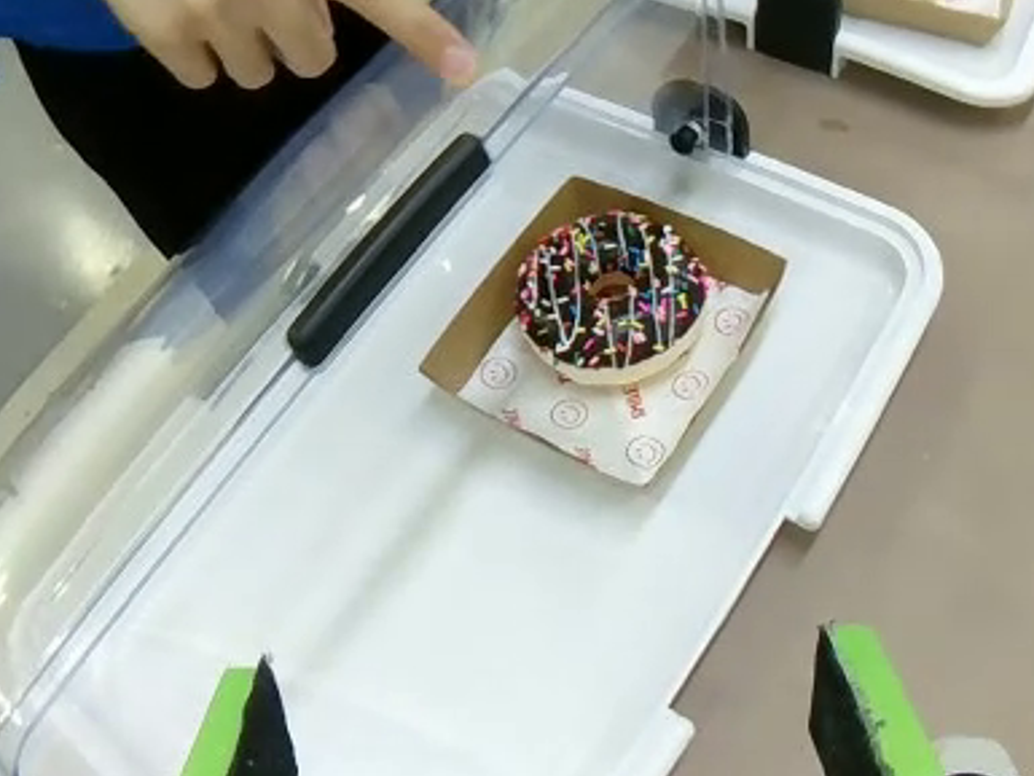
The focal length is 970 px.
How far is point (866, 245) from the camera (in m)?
0.485
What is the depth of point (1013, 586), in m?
0.398
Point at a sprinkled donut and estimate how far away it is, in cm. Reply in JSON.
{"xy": [613, 288], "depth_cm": 47.9}
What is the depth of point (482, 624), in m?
0.429
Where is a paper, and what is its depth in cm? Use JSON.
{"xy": [619, 430], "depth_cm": 46.2}
